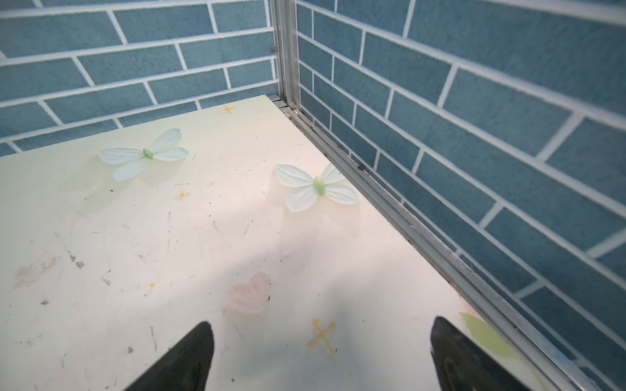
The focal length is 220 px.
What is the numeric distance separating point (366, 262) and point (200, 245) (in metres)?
0.16

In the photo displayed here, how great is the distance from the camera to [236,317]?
0.581 ft

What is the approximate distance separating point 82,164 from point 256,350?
0.33 meters

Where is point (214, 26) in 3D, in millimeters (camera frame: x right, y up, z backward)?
(-167, 269, -354)

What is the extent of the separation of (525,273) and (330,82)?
1.135ft

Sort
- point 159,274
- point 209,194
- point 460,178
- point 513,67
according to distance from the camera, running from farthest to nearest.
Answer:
point 209,194
point 460,178
point 159,274
point 513,67

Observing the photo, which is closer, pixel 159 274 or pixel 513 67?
pixel 513 67

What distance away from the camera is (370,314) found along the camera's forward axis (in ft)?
0.60

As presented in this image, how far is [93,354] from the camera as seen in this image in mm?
159

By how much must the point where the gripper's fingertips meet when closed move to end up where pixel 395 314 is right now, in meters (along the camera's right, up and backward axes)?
(0.065, -0.035, -0.089)

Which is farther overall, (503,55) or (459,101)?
(459,101)

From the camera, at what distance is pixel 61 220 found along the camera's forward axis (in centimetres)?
23.2

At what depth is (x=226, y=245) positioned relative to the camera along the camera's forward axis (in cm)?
22.0

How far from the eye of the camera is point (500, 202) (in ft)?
0.69

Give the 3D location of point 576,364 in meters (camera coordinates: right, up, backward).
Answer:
(0.235, -0.135, -0.198)

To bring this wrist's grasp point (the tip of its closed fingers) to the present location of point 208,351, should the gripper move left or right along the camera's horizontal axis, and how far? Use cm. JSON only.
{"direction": "left", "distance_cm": 4.4}

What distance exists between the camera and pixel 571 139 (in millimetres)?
155

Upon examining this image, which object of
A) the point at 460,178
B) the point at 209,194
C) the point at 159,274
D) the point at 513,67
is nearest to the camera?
the point at 513,67

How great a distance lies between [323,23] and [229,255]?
0.34 metres

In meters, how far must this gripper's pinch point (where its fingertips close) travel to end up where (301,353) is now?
0.09

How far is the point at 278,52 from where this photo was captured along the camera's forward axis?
1.396ft

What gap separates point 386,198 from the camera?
33.0cm

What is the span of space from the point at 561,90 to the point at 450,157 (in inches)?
3.69

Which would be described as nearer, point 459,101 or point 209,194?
point 459,101

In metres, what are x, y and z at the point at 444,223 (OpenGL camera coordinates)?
(0.157, -0.021, -0.275)

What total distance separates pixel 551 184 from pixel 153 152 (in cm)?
44.1

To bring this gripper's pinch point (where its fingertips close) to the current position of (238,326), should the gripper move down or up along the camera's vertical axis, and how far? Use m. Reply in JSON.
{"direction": "down", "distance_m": 0.039}
